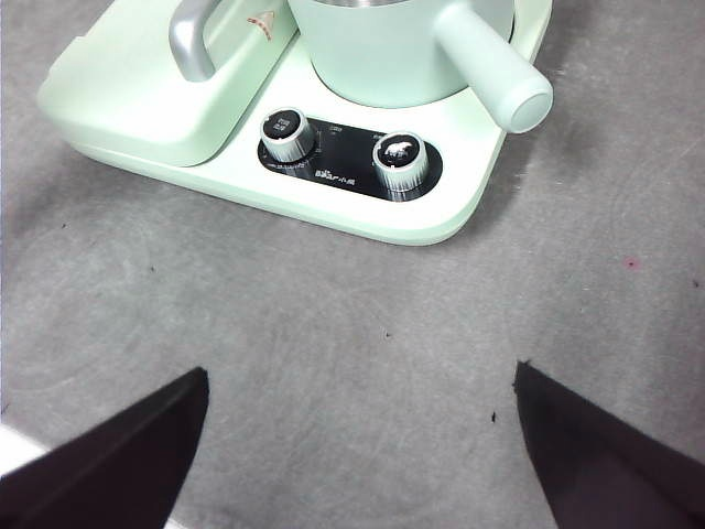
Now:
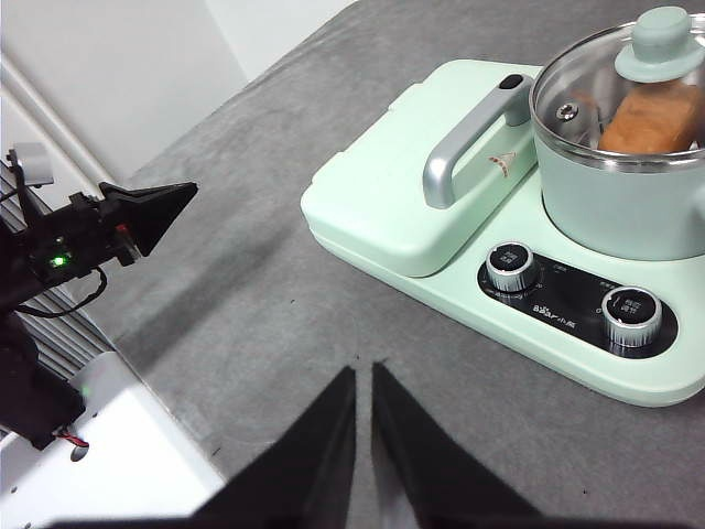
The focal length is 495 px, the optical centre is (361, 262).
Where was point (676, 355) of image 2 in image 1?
[444, 187]
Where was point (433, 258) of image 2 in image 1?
[205, 141]
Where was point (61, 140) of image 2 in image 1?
out of view
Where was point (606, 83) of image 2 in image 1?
out of view
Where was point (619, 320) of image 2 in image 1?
[390, 166]
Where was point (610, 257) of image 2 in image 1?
[380, 109]
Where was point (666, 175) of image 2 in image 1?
[409, 4]
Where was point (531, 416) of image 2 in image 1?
[334, 281]
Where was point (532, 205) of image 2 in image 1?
[302, 67]
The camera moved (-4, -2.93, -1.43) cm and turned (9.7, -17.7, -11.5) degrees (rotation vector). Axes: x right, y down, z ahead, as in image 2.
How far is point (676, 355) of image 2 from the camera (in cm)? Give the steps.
Same point in image 1: (444, 187)
Lens distortion: small
With the camera's turn undone = (444, 187) rotated by (-9.7, 17.7, 11.5) degrees = (620, 304)
Disparity in x = 620 - 676 = -56 px
Pixels from centre = 620 - 361 = 259 px
Depth = (focal length * move right - pixels from centre * move ahead) / disparity = (495 * (-4) - 259 * (-1.43)) / (-56) = (-1980 - (-370.37)) / (-56) = -1609.63 / (-56) = 28.7 cm
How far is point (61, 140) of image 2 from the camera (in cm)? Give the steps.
Same point in image 1: out of view, so can't triangulate
Depth by eye ~ 128.1 cm
